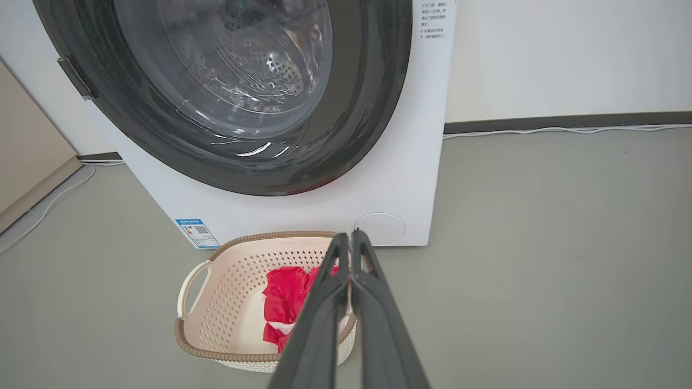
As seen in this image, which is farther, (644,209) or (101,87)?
(644,209)

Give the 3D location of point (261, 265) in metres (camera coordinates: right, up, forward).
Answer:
(-0.176, -0.154, 0.565)

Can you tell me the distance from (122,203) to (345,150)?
38.39 inches

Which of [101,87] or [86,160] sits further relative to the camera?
[86,160]

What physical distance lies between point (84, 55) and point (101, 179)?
3.346 ft

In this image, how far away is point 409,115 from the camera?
1.279 ft

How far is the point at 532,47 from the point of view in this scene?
681 mm

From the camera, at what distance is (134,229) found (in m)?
0.83

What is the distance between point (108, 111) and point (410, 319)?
0.62 metres

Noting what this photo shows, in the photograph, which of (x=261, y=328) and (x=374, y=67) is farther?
(x=261, y=328)

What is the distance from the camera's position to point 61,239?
2.815 feet

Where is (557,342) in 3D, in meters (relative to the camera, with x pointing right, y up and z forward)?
(0.355, -0.251, 0.433)

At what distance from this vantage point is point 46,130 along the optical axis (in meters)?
1.10

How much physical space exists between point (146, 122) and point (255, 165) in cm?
18.5

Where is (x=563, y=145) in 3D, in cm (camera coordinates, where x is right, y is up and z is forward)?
(65.5, 14.4, 78.4)

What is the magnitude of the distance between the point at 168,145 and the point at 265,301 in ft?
1.11

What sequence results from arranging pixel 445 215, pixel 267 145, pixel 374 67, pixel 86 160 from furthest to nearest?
pixel 86 160 → pixel 445 215 → pixel 267 145 → pixel 374 67

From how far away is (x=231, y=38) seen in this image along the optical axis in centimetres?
37.8

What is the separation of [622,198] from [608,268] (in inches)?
9.03

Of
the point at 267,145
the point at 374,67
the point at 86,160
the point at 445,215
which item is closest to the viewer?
the point at 374,67

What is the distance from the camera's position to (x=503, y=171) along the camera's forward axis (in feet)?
2.45

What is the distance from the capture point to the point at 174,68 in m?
0.41

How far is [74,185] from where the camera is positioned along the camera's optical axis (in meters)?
1.11
